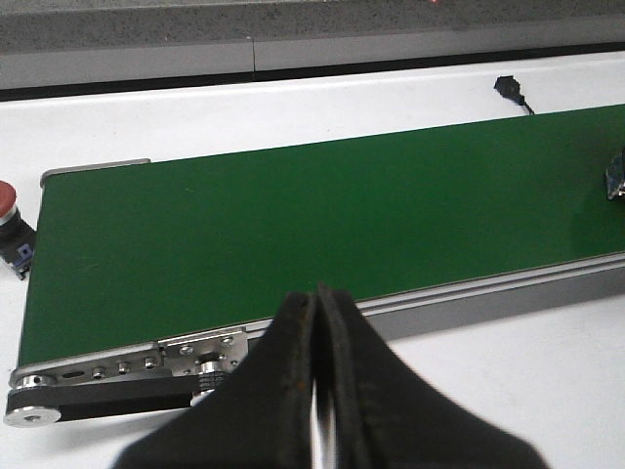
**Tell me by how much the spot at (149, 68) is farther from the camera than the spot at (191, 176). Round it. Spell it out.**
fifteen centimetres

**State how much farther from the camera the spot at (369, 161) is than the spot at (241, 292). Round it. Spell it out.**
eight centimetres

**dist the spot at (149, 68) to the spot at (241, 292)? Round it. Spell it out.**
thirty-two centimetres

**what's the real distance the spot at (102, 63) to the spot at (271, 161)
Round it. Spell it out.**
twenty-five centimetres

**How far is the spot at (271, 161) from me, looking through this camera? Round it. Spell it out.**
thirty-eight centimetres

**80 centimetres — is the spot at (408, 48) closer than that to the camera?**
yes

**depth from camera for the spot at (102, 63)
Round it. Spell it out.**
fifty centimetres

